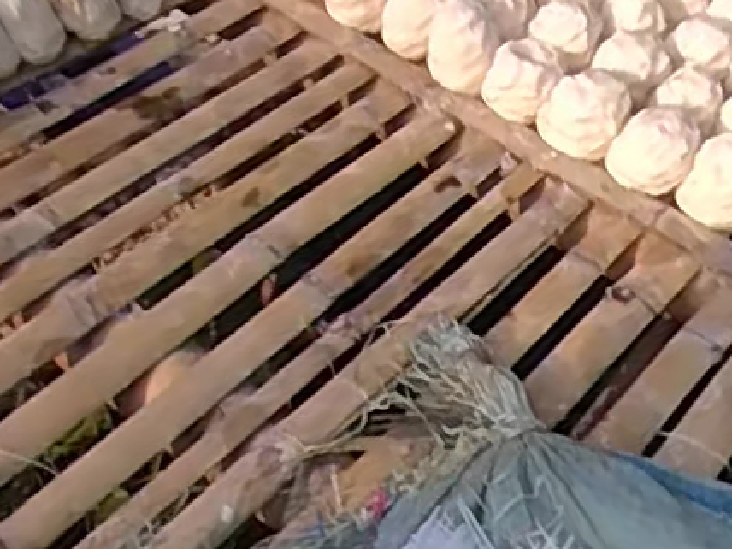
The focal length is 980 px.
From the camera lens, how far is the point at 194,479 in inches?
29.55

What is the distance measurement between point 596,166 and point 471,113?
14.4 centimetres

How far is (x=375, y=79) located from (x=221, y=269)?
1.034 feet

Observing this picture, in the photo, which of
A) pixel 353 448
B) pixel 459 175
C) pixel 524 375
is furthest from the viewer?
pixel 459 175

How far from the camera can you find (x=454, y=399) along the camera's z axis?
2.645 feet

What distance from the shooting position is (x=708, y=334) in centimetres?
91.1

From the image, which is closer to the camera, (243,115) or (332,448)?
(332,448)

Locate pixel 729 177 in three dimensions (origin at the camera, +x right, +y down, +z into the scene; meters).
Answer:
(0.345, -0.093, 0.934)

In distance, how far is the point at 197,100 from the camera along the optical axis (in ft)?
3.318

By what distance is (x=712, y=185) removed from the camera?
94.7cm

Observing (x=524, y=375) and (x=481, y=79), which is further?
(x=481, y=79)

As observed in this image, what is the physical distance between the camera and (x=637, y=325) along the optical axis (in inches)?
35.97

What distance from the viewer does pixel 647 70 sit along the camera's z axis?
3.433 feet

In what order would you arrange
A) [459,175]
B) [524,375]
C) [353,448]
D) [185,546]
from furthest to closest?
[459,175], [524,375], [353,448], [185,546]

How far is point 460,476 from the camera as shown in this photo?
2.448 ft

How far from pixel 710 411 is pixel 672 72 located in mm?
394

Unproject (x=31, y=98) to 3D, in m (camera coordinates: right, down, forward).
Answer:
(-0.337, -0.177, 0.974)

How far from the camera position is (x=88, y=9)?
1.004 m

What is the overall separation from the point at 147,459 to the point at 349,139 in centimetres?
42.3

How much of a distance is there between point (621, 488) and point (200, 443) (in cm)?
32.8

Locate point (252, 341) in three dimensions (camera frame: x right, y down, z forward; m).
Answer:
(-0.099, 0.058, 0.848)

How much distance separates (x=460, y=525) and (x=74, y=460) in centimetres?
29.9

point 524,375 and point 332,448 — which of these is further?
point 524,375
